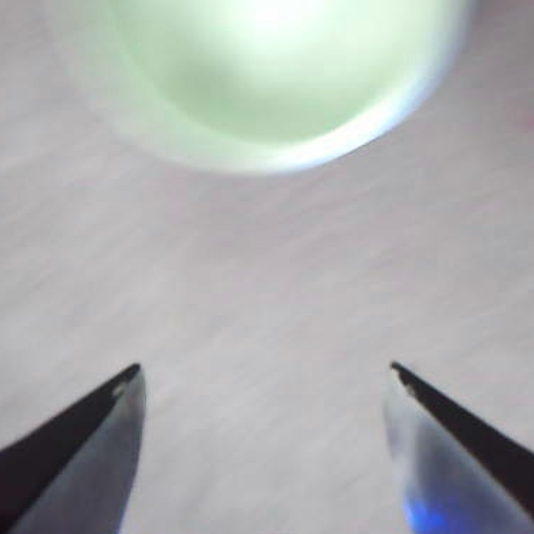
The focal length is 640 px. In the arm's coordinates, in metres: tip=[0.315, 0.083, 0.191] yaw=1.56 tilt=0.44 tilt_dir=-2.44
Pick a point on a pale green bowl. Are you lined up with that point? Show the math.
Pale green bowl: pixel (247, 44)
Where the gripper would land: (374, 296)
Error right in the picture ≈ -0.055 m
Error up in the picture ≈ 0.113 m
Picture right, in the arm's axes = (cos(yaw), sin(yaw)) = (cos(1.56), sin(1.56)) = (0.011, 1.000)
Picture up, in the arm's axes = (-sin(yaw), cos(yaw)) = (-1.000, 0.011)
Move = error right × picture right + error up × picture up = -0.055 × (0.011, 1.000) + 0.113 × (-1.000, 0.011) = (-0.114, -0.054) m
New position = tip + move = (0.315, 0.083) + (-0.114, -0.054) = (0.201, 0.029) m
Length of the move = √((-0.114)² + (-0.054)²) = 0.126 m
Lined up (within 0.02 m)? 0.126 ≥ 0.02, so no
